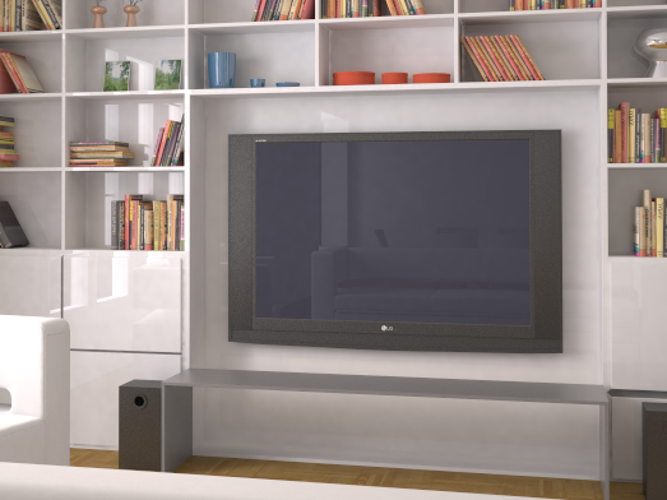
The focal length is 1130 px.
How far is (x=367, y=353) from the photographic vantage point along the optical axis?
580 centimetres

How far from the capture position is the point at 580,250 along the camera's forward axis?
18.4 ft

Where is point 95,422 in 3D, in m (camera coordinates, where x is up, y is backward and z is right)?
(-0.88, -5.77, -1.22)

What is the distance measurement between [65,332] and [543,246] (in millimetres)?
2436

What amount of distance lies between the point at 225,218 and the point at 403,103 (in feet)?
3.61

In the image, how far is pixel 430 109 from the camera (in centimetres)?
569

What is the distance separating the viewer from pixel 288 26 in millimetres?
5574

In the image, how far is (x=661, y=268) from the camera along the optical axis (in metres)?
5.24

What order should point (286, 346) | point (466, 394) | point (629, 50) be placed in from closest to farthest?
point (466, 394)
point (629, 50)
point (286, 346)

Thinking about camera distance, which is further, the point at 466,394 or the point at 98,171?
the point at 98,171

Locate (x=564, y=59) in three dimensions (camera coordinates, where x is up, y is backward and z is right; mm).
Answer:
(929, -5563, 1119)

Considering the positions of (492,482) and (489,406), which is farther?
(489,406)

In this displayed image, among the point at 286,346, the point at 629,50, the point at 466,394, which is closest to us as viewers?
the point at 466,394

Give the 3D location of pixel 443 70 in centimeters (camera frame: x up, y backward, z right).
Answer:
(90, -567, 55)

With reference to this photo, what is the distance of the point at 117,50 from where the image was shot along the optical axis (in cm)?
596

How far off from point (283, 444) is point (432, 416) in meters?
0.78

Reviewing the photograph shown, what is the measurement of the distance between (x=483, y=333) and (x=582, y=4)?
1.63 metres

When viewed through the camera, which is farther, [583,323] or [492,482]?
[583,323]

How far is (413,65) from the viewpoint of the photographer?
18.7 feet

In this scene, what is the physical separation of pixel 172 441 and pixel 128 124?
1720mm

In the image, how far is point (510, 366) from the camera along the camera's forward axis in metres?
5.68

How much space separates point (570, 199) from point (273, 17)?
1.71 m

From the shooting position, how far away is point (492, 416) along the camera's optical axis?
5.71 meters
